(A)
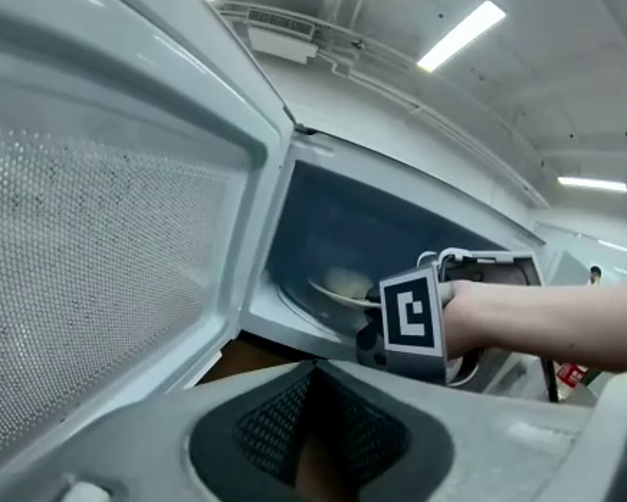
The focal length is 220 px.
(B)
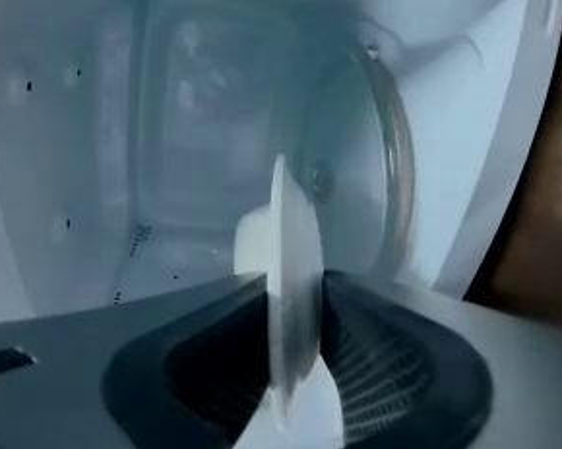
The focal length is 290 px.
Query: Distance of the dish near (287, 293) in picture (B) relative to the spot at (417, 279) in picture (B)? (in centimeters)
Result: 6
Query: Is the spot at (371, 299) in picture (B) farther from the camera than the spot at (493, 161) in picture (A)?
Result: No
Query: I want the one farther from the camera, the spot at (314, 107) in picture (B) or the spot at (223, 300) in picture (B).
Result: spot at (314, 107) in picture (B)
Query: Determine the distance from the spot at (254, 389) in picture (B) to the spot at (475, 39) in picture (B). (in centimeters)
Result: 15
